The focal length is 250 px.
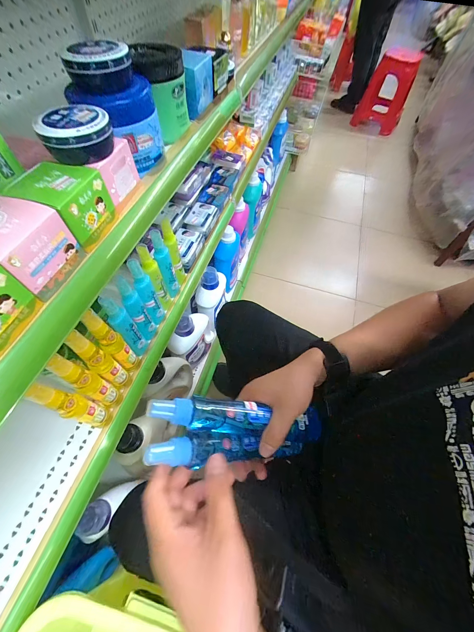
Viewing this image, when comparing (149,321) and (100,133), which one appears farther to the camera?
(149,321)

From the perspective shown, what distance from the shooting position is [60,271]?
9.99 inches

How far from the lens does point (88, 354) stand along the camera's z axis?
14.30 inches

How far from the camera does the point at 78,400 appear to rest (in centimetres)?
36.2

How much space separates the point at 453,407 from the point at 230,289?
0.921m

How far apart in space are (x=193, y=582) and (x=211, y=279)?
69.8 cm

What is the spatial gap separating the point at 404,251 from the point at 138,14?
1.716 m

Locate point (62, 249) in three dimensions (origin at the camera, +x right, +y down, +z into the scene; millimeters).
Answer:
(-174, -66, 249)

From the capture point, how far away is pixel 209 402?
299mm

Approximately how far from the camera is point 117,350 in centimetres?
42.8

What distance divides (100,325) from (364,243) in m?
1.653

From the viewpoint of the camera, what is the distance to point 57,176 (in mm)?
258

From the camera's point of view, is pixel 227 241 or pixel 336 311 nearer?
pixel 227 241

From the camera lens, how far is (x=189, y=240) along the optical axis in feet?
2.084

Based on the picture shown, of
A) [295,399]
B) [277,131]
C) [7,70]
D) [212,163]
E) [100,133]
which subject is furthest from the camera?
[277,131]

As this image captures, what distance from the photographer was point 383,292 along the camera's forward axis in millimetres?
1708

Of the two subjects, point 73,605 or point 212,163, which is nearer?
point 73,605

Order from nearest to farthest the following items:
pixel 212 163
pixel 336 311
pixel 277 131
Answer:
1. pixel 212 163
2. pixel 336 311
3. pixel 277 131

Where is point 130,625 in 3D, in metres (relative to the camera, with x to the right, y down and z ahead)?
(-0.142, 0.412, 0.333)

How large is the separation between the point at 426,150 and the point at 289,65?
126.5 centimetres

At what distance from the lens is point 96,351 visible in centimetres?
37.9

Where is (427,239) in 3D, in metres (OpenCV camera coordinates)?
(1.223, -0.490, 1.604)

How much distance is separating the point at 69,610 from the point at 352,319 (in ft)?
4.873
